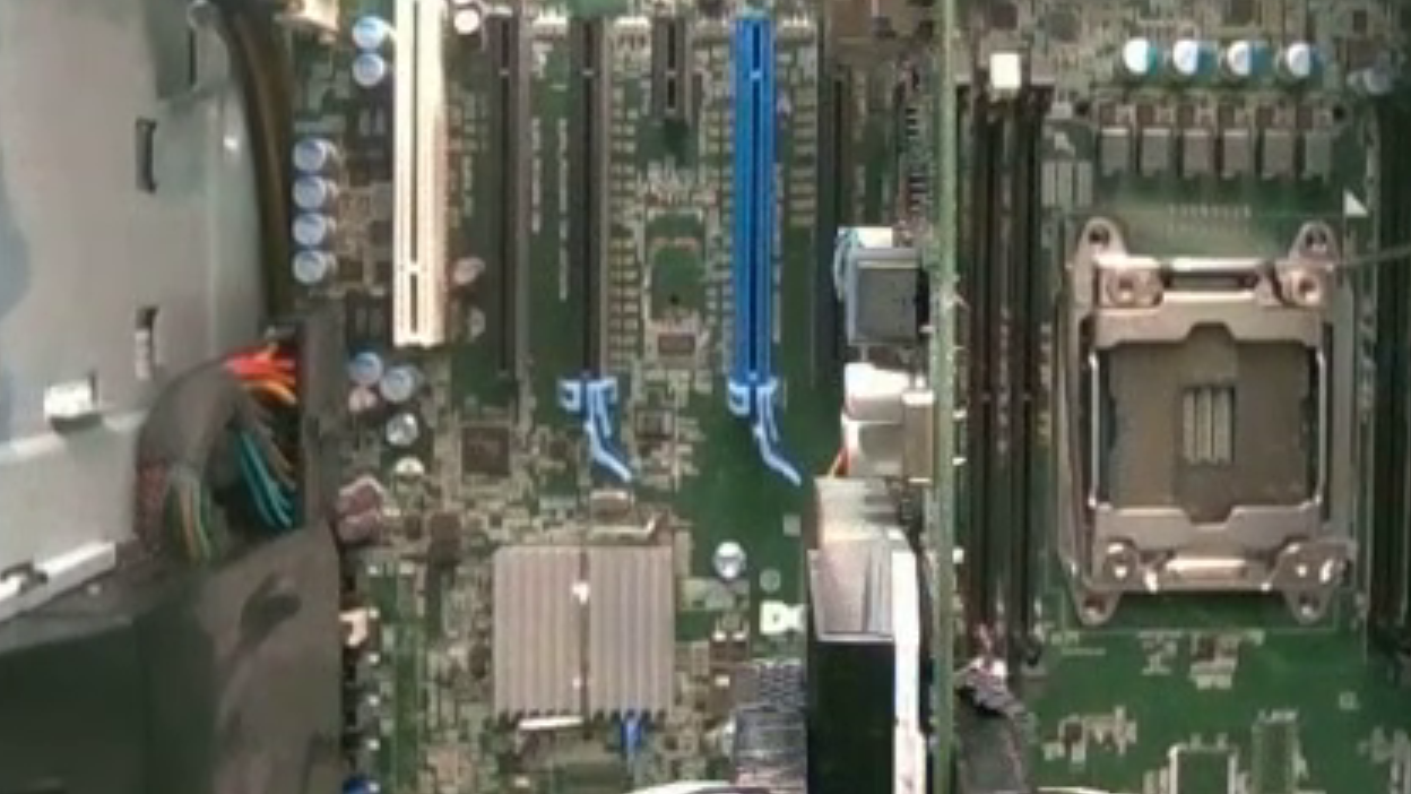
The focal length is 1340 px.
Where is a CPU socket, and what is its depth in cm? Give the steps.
Position in the image: (1199, 378)
Opposite edges: (1204, 259), (1204, 592)
Span in the image = 592 - 259 = 333 px
Actual span ≈ 8.4 cm
Distance from the camera = focal length × actual span / span in the image = 1340 × 8.4 / 333 = 33.8 cm
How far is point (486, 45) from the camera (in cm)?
33.1
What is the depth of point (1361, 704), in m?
0.344
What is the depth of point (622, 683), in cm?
33.2
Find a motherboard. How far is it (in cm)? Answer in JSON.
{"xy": [612, 178], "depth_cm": 33.5}
